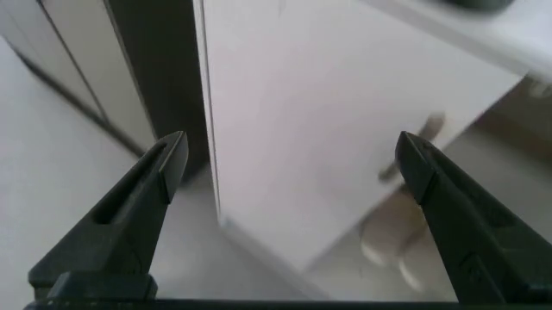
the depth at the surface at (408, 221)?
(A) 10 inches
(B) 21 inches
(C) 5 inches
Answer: (B)
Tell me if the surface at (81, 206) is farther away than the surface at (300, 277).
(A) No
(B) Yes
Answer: (B)
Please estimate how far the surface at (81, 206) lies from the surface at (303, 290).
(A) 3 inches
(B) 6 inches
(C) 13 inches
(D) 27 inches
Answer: (D)
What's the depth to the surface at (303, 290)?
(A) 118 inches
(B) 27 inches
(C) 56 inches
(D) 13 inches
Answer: (B)
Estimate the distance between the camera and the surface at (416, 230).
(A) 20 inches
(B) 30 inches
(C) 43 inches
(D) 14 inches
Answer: (A)
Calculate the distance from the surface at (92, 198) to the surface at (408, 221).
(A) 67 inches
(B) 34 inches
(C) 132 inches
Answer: (B)
